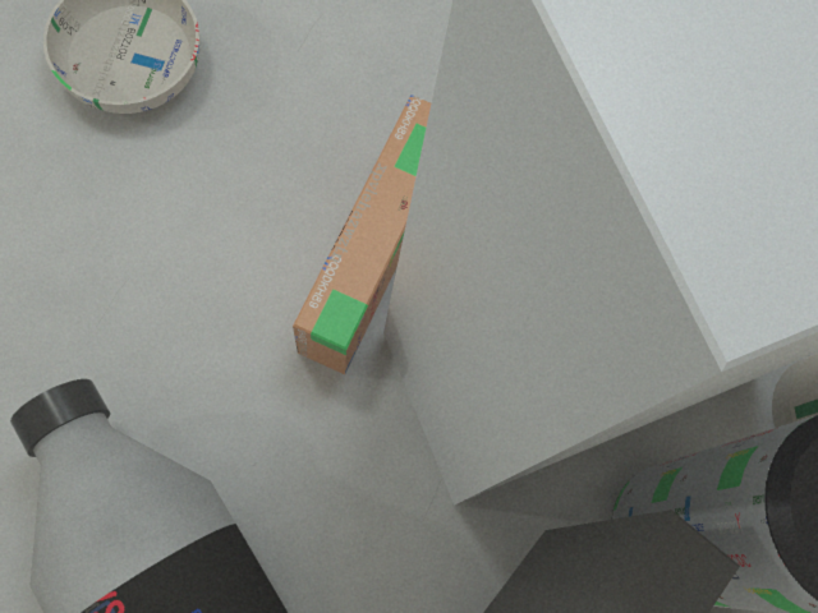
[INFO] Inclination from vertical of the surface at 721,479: 0°
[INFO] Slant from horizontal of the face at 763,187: 0°
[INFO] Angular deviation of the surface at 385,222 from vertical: 90°
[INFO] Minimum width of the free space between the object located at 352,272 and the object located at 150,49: 9.3 cm
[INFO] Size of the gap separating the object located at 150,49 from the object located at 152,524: 12.0 cm
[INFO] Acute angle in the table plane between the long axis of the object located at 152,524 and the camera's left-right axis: 57°
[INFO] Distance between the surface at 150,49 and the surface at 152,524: 21.7 cm
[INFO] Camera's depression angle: 72°
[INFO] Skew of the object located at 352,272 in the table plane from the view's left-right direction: 66°
